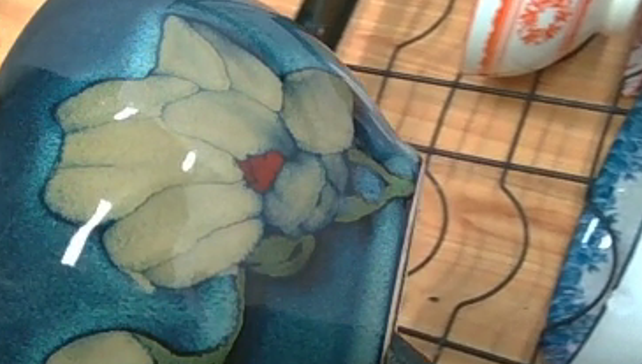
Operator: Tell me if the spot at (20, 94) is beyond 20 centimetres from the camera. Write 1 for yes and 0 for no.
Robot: 0
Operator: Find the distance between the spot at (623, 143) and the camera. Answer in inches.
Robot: Approx. 13.1 inches
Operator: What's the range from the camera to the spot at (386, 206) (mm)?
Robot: Approx. 132 millimetres
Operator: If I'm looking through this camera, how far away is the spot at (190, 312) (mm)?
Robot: Approx. 109 millimetres
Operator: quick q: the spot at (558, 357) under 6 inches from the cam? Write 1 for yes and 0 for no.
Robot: 0
